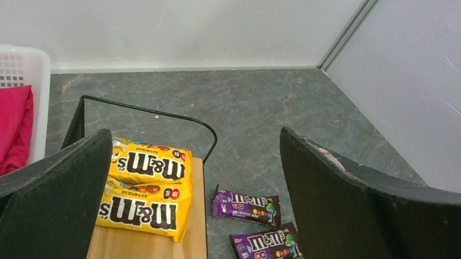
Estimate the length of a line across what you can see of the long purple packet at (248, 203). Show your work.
Actual size ≈ 4.5 cm
Edge pixels: (245, 220), (250, 195)
Apparent size = √((250 - 245)² + (220 - 195)²) = 25 px
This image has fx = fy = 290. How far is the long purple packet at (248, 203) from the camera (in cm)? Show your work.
Depth = focal length × actual size / apparent size = 290 × 4.5 / 25 = 52.2 cm
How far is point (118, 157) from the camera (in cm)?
33.1
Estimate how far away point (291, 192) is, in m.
0.130
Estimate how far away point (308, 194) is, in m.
0.110
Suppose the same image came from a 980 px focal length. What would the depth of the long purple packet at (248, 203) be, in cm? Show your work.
Depth = focal length × actual size / apparent size = 980 × 4.5 / 25 = 176.4 cm
